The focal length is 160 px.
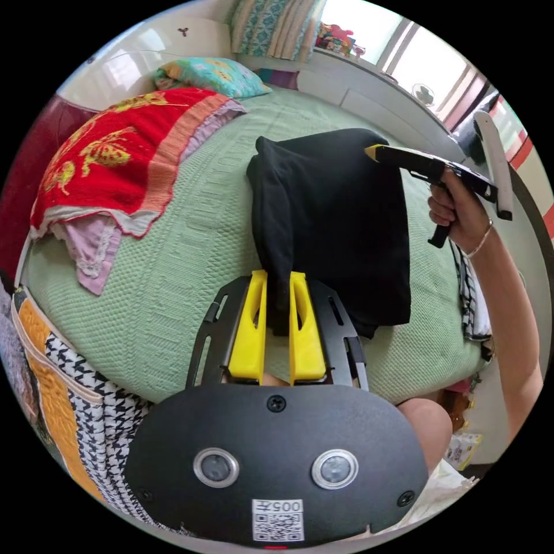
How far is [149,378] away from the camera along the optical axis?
0.457ft

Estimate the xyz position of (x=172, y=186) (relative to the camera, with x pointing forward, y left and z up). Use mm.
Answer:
(215, 180, 163)

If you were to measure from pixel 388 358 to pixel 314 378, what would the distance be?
24.9cm

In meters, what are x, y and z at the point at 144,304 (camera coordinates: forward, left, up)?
(0.159, 0.165, -0.029)

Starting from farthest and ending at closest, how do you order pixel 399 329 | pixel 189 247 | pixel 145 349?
pixel 399 329
pixel 189 247
pixel 145 349

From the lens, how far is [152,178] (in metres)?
0.188

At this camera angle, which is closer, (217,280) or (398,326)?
(217,280)

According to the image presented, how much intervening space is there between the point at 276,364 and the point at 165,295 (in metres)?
0.160

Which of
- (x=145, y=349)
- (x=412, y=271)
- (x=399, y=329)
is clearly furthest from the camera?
(x=412, y=271)

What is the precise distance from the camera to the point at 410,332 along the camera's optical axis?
0.789ft

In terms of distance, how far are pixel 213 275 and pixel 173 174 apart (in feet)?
0.648

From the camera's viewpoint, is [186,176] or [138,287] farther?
[186,176]

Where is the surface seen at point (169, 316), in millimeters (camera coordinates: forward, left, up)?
(166, 129, -41)

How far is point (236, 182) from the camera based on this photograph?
0.247m

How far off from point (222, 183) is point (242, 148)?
0.474 ft

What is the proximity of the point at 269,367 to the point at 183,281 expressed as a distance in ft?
0.497

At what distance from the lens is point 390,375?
0.213 metres

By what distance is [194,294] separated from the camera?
184 mm

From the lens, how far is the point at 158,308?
16.3cm

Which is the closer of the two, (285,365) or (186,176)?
(285,365)

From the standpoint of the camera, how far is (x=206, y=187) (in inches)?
9.15

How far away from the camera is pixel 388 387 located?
20.7 centimetres
